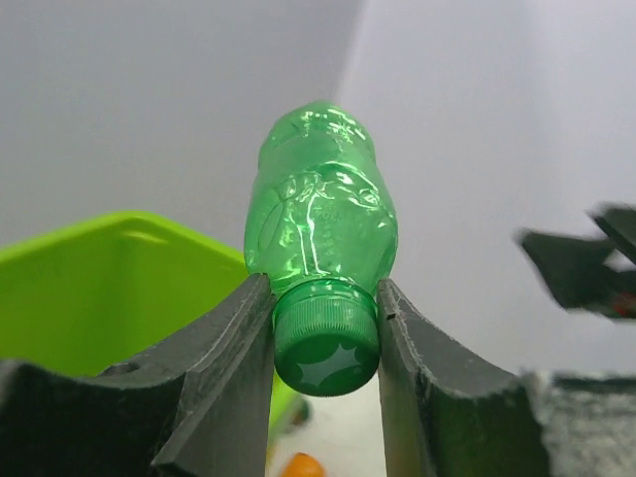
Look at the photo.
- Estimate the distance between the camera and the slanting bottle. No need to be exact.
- 14 centimetres.
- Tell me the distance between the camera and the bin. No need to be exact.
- 47 centimetres.
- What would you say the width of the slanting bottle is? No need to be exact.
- 5 centimetres.
